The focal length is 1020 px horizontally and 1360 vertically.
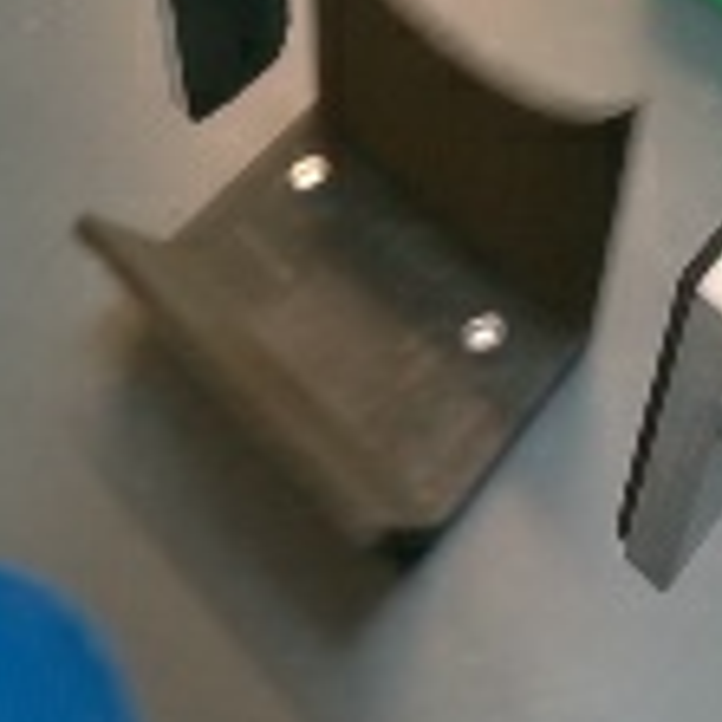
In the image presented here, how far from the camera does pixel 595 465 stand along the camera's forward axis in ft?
1.00

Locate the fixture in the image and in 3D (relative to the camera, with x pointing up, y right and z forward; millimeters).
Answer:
(380, 263), at (23, 6, 332)

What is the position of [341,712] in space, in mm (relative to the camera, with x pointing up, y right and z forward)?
(-71, -5, 268)

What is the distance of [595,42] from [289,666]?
22.3cm

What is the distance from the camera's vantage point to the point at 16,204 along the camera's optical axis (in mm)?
357

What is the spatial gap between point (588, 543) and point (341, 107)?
14.3 cm

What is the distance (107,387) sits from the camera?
320 millimetres

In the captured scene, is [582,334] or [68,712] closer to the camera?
[68,712]

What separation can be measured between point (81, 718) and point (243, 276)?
179 millimetres

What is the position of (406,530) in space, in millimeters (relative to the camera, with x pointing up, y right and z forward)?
(-34, 12, 269)

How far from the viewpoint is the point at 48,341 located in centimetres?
32.9

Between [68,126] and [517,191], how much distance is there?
0.17 metres

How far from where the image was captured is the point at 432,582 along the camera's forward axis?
286 mm

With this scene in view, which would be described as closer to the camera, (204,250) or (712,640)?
(712,640)

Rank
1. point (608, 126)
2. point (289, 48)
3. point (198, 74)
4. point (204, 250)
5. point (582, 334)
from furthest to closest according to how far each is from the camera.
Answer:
point (289, 48), point (204, 250), point (582, 334), point (608, 126), point (198, 74)

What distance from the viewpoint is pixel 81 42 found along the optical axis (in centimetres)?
39.6

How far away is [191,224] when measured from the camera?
0.34m

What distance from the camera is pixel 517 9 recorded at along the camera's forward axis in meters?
0.40
